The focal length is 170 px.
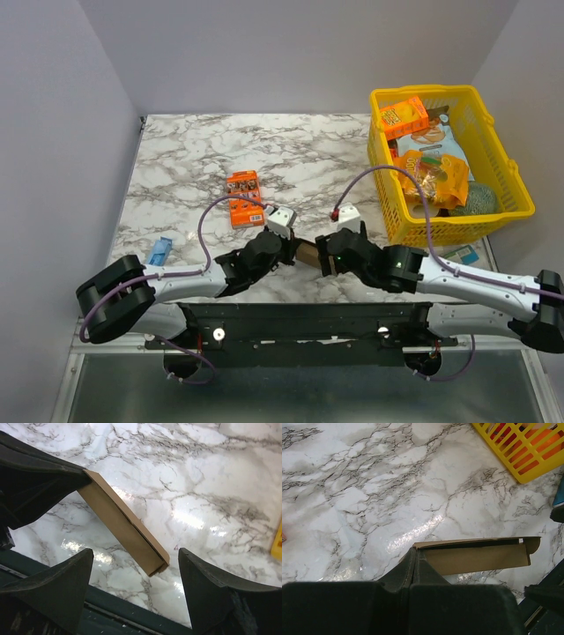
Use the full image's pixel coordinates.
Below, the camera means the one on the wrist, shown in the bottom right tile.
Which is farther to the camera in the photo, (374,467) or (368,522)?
(374,467)

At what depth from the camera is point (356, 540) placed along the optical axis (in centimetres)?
22.4

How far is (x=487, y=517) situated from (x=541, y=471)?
0.377ft

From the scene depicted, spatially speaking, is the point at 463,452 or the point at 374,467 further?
the point at 463,452

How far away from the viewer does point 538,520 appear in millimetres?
323

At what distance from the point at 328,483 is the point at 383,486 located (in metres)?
0.074

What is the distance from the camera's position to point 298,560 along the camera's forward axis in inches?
7.86

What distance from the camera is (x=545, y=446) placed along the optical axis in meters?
0.264

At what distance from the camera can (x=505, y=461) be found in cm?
32.5

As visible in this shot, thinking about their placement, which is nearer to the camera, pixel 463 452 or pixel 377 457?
pixel 377 457

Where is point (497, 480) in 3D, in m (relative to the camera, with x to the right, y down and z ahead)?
(0.138, -0.095, 0.324)

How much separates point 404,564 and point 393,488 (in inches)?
7.06

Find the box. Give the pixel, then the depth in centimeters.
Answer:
[480, 558], 16.5 centimeters

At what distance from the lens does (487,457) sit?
1.099 feet

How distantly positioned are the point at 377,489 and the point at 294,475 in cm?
10.7

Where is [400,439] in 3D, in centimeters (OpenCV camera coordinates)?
(-4.0, -15.6, 29.2)

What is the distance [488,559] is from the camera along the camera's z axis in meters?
0.168

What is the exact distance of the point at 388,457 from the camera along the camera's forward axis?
0.899 ft
